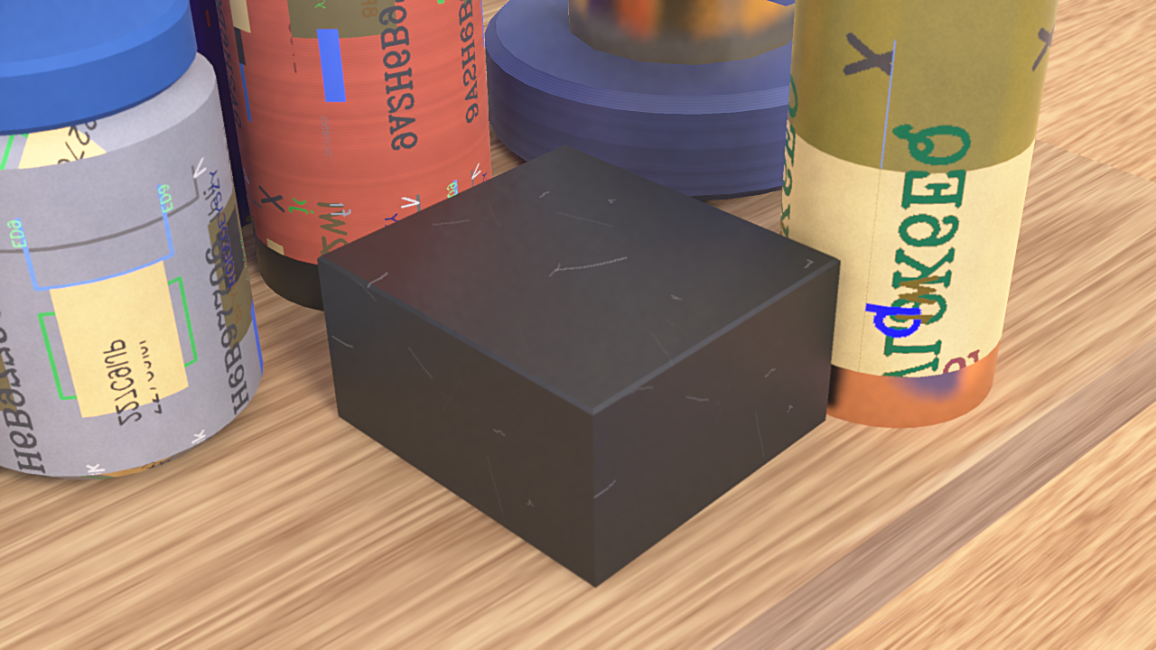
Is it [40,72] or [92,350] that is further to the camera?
[92,350]

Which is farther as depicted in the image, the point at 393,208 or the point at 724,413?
the point at 393,208

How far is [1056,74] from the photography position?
7.292ft

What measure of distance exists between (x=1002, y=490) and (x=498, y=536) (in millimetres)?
128

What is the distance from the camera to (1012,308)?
15.16 inches

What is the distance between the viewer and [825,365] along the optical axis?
1.089 ft

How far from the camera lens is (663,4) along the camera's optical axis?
43.2cm

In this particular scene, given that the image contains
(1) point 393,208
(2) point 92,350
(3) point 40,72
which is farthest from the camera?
(1) point 393,208

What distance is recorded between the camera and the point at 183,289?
312 millimetres

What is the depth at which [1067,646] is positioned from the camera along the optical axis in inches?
47.49

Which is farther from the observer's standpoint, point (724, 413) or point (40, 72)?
point (724, 413)

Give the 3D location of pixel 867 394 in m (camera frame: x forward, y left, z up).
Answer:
(0.337, -0.069, -0.017)

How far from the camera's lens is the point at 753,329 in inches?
11.91

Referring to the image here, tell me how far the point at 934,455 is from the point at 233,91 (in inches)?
7.87

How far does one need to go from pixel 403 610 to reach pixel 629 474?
0.179 ft

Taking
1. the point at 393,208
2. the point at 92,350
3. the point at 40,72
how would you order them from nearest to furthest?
1. the point at 40,72
2. the point at 92,350
3. the point at 393,208

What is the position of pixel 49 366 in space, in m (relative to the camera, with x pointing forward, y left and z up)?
(0.305, 0.113, -0.009)

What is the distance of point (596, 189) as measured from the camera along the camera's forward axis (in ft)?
1.142

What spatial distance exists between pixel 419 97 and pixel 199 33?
0.076 metres

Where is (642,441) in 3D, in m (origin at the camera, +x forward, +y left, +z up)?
(0.288, -0.013, -0.024)

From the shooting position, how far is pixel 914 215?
31.0 centimetres

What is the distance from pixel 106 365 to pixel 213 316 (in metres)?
0.027

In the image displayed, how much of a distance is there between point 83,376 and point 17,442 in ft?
0.085
